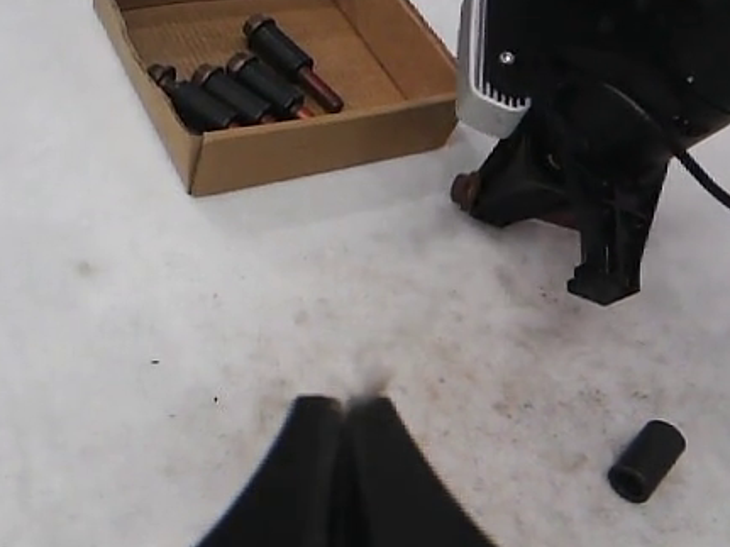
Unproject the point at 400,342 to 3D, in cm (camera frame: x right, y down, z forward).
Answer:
(1.6, 3.0, 37.1)

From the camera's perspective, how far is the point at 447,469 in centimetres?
33.9

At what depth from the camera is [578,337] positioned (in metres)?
0.40

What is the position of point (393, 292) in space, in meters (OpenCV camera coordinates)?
(0.013, 0.009, 0.388)

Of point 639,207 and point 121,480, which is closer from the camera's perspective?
point 121,480

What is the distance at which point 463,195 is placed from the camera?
1.403 ft

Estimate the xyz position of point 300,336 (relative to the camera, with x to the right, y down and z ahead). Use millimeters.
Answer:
(-28, 27, 359)

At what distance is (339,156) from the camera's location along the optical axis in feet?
1.37

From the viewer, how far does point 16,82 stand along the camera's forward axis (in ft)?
1.32

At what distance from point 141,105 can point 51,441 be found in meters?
0.19

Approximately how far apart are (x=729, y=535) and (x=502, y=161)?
18.4 centimetres

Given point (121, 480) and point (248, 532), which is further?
point (121, 480)

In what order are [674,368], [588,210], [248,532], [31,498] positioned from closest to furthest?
[248,532], [31,498], [588,210], [674,368]

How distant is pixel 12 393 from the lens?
0.31 m

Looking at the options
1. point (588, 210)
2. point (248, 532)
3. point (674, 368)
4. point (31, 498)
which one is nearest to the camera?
point (248, 532)

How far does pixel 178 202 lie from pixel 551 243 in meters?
0.19

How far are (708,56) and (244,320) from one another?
20.3cm

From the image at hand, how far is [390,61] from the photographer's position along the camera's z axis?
48.5cm

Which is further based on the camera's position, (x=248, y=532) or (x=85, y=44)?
(x=85, y=44)

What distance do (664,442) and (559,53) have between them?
17.1 cm

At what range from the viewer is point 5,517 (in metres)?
0.28

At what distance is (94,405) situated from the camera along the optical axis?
0.31m

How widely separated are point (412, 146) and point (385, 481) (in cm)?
36.3
